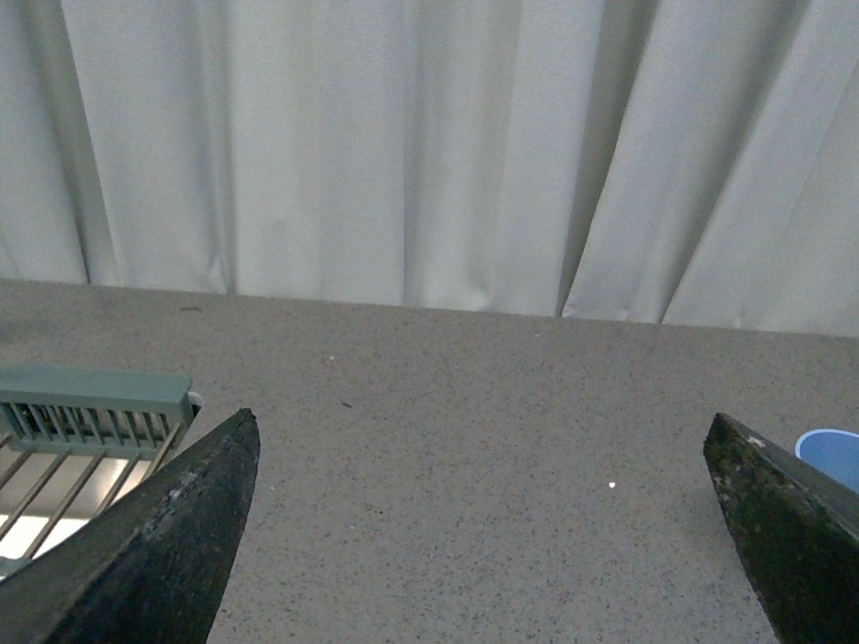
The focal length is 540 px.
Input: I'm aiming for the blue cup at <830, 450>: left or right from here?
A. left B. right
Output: B
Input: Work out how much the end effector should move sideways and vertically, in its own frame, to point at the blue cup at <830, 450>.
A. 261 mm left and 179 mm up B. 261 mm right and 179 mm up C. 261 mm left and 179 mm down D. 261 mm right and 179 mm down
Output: D
